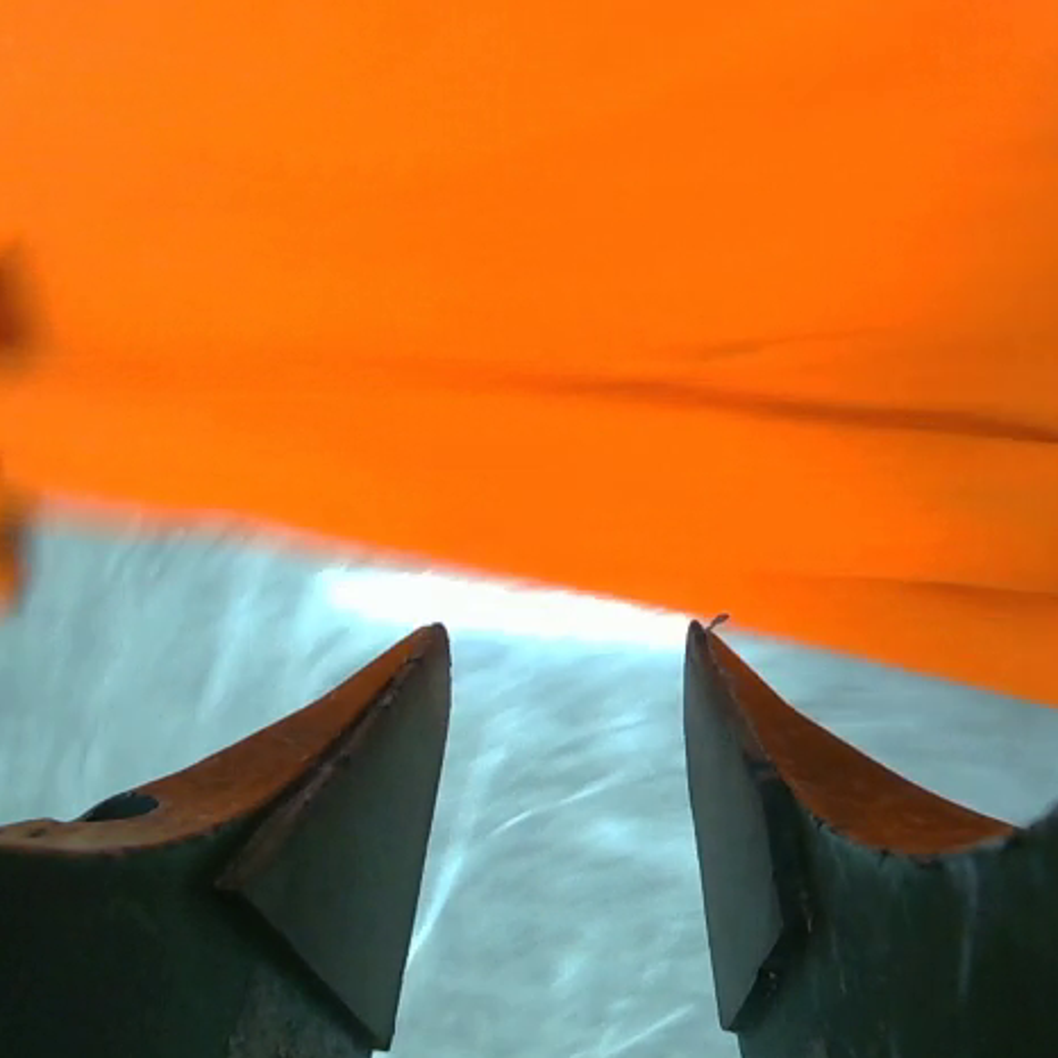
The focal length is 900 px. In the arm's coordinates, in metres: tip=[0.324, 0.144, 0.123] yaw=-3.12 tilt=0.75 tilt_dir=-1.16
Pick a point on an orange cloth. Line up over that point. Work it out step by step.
Orange cloth: at (786, 316)
Where the gripper would land: (705, 539)
Gap right in the picture: about 0.019 m
Gap up in the picture: about 0.059 m
Picture right, in the arm's axes = (cos(yaw), sin(yaw)) = (cos(-3.12), sin(-3.12)) = (-1.000, -0.022)
Picture up, in the arm's axes = (-sin(yaw), cos(yaw)) = (0.022, -1.000)
Move = gap right * picture right + gap up * picture up = 0.019 * (-1.000, -0.022) + 0.059 * (0.022, -1.000) = (-0.018, -0.059) m
Target = tip + move = (0.324, 0.144) + (-0.018, -0.059) = (0.306, 0.085) m
Length of the move = sqrt((-0.018)^2 + (-0.059)^2) = 0.062 m
Lined up already (within 0.02 m)? 0.062 >= 0.02, so no
